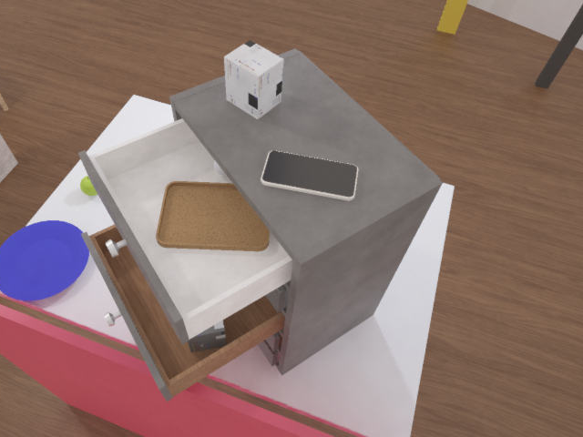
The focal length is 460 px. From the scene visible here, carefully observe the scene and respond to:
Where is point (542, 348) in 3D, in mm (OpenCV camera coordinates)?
(1087, 563, 2065)

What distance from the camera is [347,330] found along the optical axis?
1111 mm

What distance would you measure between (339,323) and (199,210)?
1.383 feet

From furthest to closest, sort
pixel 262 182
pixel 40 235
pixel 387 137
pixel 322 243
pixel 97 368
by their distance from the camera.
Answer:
pixel 40 235, pixel 97 368, pixel 387 137, pixel 262 182, pixel 322 243

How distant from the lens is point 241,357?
3.525ft

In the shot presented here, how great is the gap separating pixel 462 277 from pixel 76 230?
173.9 centimetres

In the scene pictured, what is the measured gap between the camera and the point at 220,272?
0.730 metres

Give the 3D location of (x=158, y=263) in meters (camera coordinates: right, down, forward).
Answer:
(-0.213, 0.072, 0.731)

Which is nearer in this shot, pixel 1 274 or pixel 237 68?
pixel 237 68

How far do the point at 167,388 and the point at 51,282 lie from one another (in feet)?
1.868

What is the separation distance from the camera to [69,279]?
113.7 cm

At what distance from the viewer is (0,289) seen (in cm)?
110.4

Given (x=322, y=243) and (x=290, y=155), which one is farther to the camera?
(x=290, y=155)

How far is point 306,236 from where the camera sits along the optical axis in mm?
665

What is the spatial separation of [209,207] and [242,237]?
0.281 feet

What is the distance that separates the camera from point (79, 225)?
1.250 m

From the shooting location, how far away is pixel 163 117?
4.951 feet

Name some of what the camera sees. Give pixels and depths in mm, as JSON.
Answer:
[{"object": "phone", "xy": [310, 175], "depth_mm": 720}, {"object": "tray", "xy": [209, 218], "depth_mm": 783}, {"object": "plate", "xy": [40, 260], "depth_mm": 1175}, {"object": "box", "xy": [253, 78], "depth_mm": 732}]
